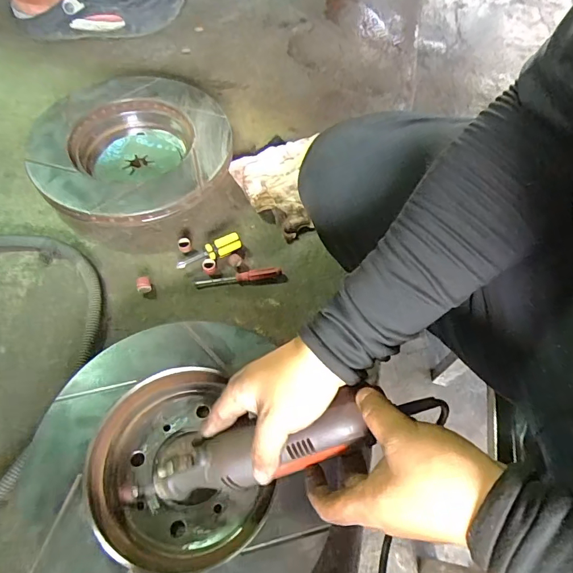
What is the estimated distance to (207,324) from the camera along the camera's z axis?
0.417m

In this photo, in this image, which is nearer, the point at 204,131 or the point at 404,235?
the point at 404,235

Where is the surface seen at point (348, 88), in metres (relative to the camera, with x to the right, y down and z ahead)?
(0.104, -0.334, 0.703)

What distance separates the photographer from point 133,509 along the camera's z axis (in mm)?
360

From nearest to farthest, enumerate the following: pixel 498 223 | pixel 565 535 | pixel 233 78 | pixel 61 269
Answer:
pixel 565 535
pixel 498 223
pixel 61 269
pixel 233 78

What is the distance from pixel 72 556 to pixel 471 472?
29.7cm

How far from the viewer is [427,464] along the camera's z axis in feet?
0.730

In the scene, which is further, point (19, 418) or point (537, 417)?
point (19, 418)

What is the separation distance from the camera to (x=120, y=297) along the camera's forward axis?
48.0cm

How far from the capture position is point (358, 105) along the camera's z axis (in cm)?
68.7

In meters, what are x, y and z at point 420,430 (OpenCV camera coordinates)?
(0.076, 0.082, 0.237)

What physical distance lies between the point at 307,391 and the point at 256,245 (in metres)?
0.272

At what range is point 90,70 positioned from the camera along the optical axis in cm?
67.4

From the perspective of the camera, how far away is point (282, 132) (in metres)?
0.630

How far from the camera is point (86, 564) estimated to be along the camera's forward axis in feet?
1.031

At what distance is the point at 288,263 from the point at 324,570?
1.028 feet

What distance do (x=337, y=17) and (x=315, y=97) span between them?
241 millimetres

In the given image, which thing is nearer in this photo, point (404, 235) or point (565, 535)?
point (565, 535)

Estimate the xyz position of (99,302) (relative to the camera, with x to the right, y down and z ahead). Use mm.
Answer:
(-212, 18, 472)

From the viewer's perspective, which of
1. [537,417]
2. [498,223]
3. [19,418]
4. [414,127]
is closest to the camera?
[498,223]

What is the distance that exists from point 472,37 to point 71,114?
1172 millimetres

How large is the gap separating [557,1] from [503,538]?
168.3cm

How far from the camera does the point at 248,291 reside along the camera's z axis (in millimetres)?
488
